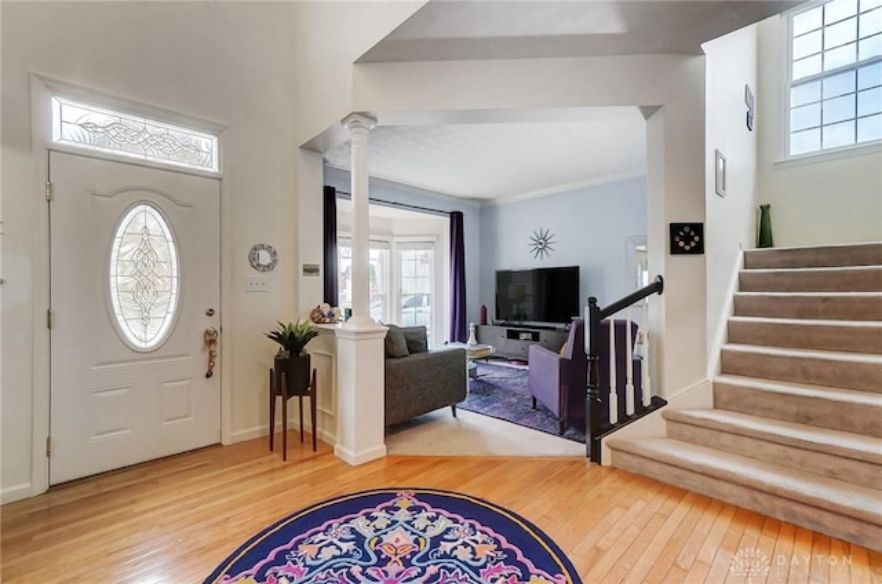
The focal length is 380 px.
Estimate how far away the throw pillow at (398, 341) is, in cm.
316.0
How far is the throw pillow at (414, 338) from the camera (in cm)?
335.9
